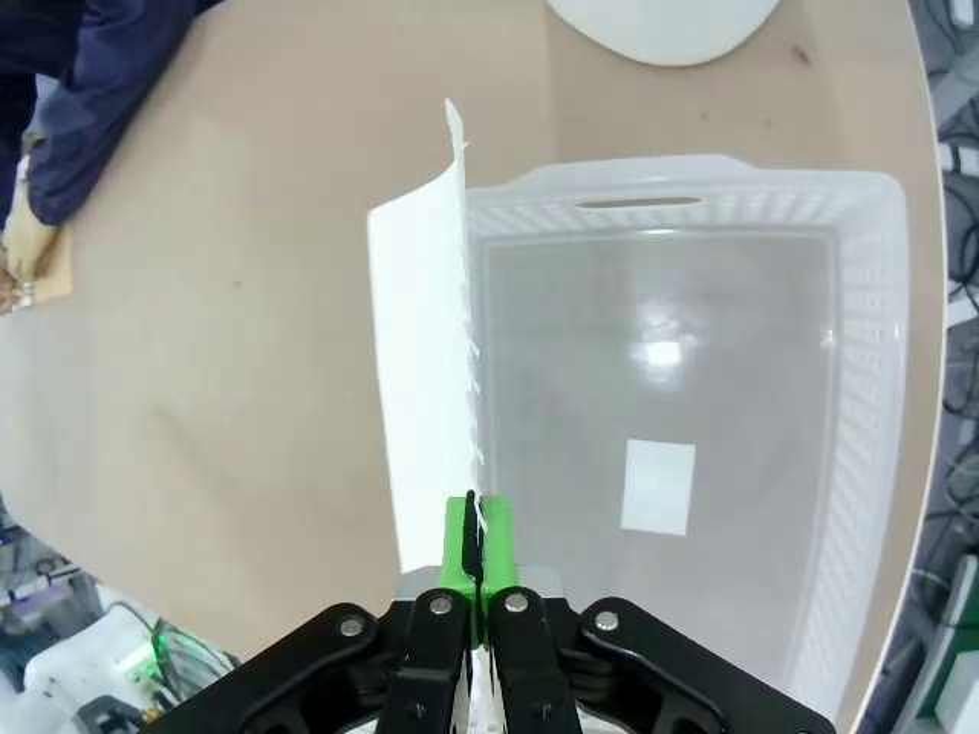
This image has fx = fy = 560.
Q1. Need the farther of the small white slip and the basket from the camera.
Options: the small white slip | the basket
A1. the small white slip

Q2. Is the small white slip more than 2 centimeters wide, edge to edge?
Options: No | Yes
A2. Yes

